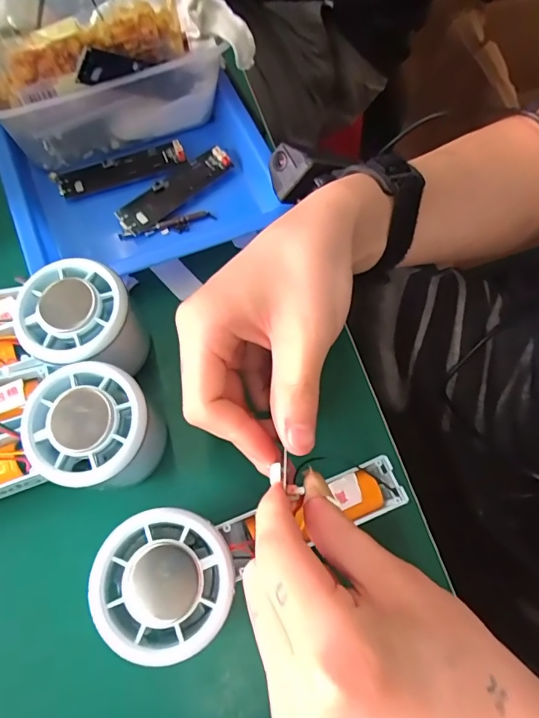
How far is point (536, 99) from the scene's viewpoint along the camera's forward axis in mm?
1185

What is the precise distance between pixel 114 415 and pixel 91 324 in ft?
0.16

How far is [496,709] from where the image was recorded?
0.14 meters

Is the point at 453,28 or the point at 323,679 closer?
the point at 323,679

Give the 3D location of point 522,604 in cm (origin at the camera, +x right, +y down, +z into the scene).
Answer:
(17.3, 16.9, 33.0)

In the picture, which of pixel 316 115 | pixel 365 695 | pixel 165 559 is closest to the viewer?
pixel 365 695

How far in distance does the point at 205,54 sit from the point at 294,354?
0.716ft

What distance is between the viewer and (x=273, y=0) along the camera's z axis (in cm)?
58.8

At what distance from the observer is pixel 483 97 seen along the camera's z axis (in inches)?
34.31

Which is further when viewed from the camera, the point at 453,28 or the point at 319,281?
the point at 453,28

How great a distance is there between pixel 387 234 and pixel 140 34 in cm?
19.2

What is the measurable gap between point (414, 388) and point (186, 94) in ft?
0.90

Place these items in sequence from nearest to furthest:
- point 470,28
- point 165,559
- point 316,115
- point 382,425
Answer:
point 165,559 < point 382,425 < point 316,115 < point 470,28

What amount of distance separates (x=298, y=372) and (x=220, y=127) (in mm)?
234

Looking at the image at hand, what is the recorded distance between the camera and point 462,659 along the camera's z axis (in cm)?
15.1

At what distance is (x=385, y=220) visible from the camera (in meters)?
0.26

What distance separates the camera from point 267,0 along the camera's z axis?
0.59 m

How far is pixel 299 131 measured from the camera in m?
0.65

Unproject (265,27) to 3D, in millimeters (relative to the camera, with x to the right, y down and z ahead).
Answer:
(-7, -449, 621)

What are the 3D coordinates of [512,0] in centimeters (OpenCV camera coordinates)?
(49.8, -74.2, 98.2)

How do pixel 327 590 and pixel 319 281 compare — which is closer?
pixel 327 590

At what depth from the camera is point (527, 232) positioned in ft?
1.09

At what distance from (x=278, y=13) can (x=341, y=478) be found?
0.64 meters
